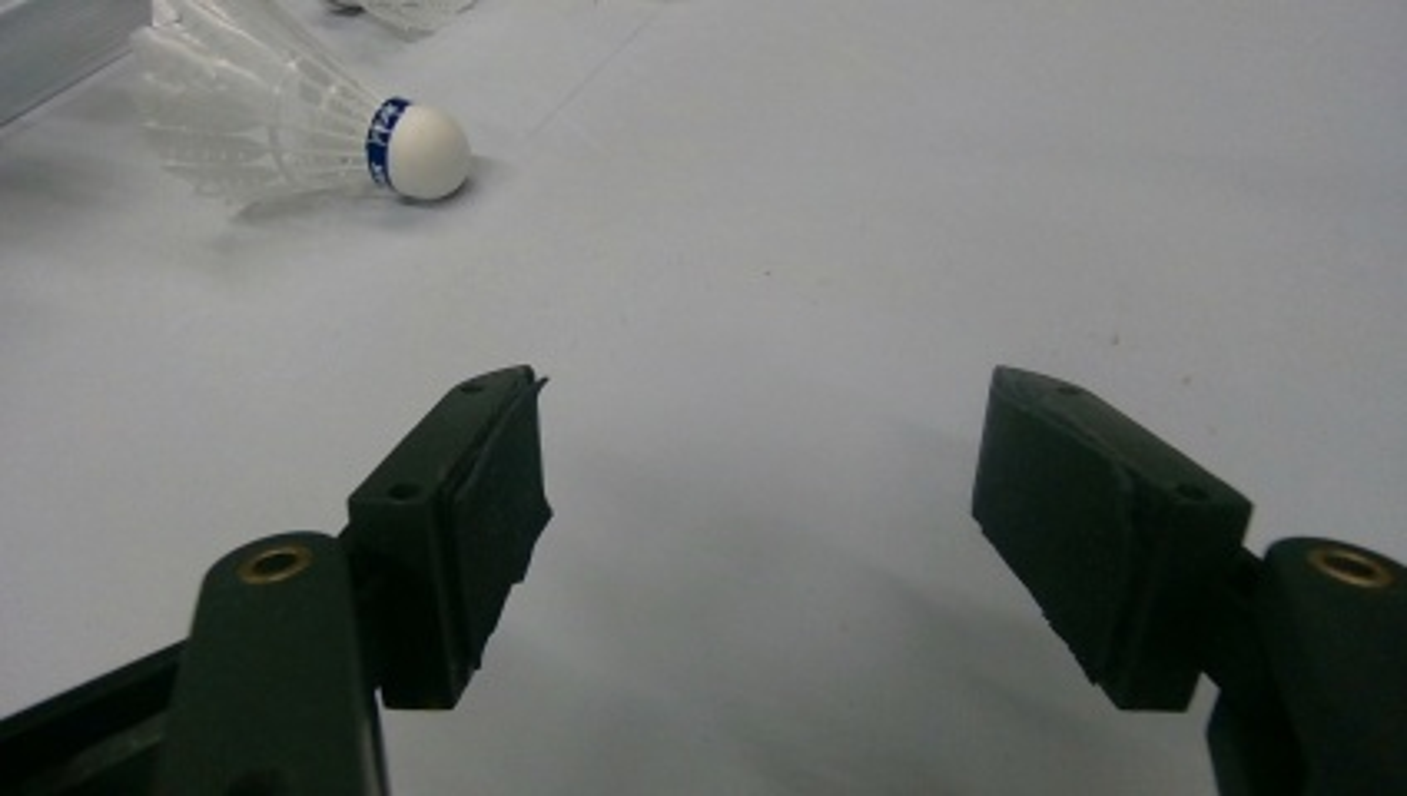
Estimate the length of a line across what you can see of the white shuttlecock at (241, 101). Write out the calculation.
Physical span ≈ 6.7 cm
Edges: (141, 101), (406, 101)
Span in pixels = 406 - 141 = 265 px
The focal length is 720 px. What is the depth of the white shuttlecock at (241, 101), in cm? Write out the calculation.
Distance from the camera = focal length × physical span / span in pixels = 720 × 6.7 / 265 = 18.2 cm
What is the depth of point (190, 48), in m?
0.186
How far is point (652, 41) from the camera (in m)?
0.256
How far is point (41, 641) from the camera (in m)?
0.137
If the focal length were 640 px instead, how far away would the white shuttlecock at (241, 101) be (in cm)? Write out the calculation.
Distance from the camera = focal length × physical span / span in pixels = 640 × 6.7 / 265 = 16.2 cm
